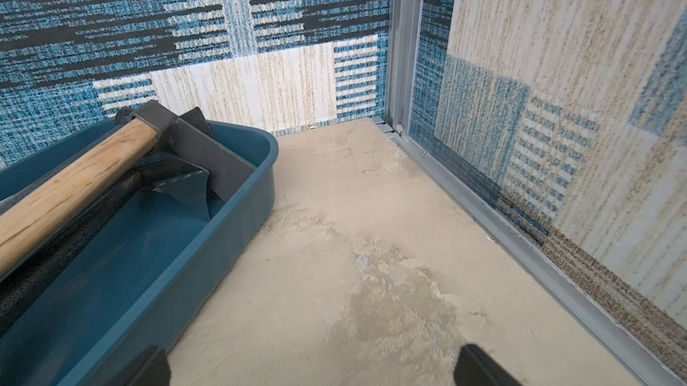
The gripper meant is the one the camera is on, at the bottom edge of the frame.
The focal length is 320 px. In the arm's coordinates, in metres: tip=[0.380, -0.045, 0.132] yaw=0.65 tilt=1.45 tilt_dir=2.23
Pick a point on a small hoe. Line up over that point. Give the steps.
Small hoe: at (13, 241)
Going straight down, the gripper lands: below the picture
Error right in the picture ≈ -0.170 m
Error up in the picture ≈ 0.080 m
Picture right, in the arm's axes = (cos(yaw), sin(yaw)) = (cos(0.65), sin(0.65)) = (0.796, 0.605)
Picture up, in the arm's axes = (-sin(yaw), cos(yaw)) = (-0.605, 0.796)
Move = error right × picture right + error up × picture up = -0.170 × (0.796, 0.605) + 0.080 × (-0.605, 0.796) = (-0.184, -0.039) m
New position = tip + move = (0.380, -0.045) + (-0.184, -0.039) = (0.196, -0.084) m
Distance to move = √((-0.184)² + (-0.039)²) = 0.188 m
Lined up to begin with (within 0.02 m)? 0.188 ≥ 0.02, so no
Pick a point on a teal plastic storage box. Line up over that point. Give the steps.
Teal plastic storage box: at (207, 261)
Going straight down, the gripper lands: below the picture
Error right in the picture ≈ -0.080 m
Error up in the picture ≈ 0.108 m
Picture right, in the arm's axes = (cos(yaw), sin(yaw)) = (cos(0.65), sin(0.65)) = (0.796, 0.605)
Picture up, in the arm's axes = (-sin(yaw), cos(yaw)) = (-0.605, 0.796)
Move = error right × picture right + error up × picture up = -0.080 × (0.796, 0.605) + 0.108 × (-0.605, 0.796) = (-0.129, 0.038) m
New position = tip + move = (0.380, -0.045) + (-0.129, 0.038) = (0.251, -0.007) m
Distance to move = √((-0.129)² + 0.038²) = 0.134 m
Lined up to begin with (within 0.02 m)? 0.134 ≥ 0.02, so no
